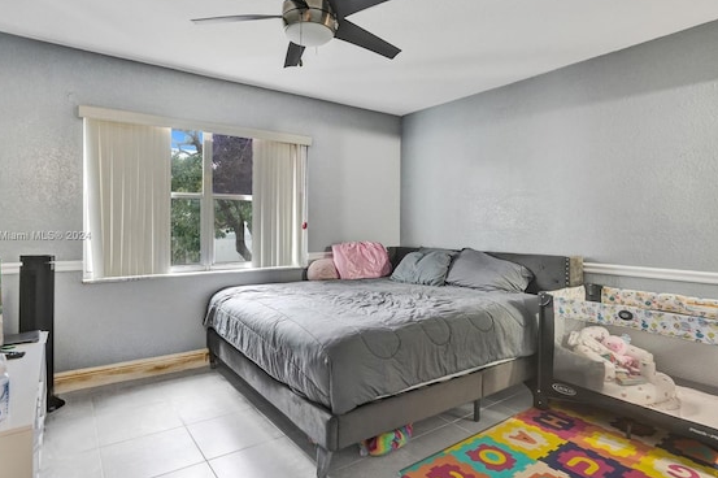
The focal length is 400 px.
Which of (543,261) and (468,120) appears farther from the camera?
(468,120)

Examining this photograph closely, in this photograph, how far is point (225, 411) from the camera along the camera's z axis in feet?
8.67

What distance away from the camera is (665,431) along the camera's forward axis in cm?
251

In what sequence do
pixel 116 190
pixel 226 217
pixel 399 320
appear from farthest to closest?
pixel 226 217 > pixel 116 190 > pixel 399 320

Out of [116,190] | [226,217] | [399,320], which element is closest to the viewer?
[399,320]

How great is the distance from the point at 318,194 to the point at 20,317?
266cm

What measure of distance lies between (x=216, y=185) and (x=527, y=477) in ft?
10.4

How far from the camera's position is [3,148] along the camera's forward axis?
2.66 meters

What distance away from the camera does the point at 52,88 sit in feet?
9.26

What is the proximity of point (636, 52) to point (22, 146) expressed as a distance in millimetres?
4478

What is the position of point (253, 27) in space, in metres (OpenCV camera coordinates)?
(-0.70, -1.40, 2.62)

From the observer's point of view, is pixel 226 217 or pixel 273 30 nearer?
pixel 273 30

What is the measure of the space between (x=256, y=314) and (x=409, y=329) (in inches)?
40.3

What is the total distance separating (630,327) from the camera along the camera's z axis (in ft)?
7.89

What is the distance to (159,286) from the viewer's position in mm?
3287

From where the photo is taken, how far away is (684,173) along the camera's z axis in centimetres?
281

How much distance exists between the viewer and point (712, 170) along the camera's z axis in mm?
2702

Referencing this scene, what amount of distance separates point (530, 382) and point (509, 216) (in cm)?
155

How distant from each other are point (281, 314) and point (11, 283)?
6.58ft

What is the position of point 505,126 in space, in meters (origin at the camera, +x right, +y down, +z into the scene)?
(1.38, -1.07, 3.87)

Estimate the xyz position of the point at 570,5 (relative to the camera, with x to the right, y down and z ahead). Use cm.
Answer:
(125, -139, 244)

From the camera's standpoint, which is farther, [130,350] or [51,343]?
[130,350]

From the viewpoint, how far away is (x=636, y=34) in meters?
2.85
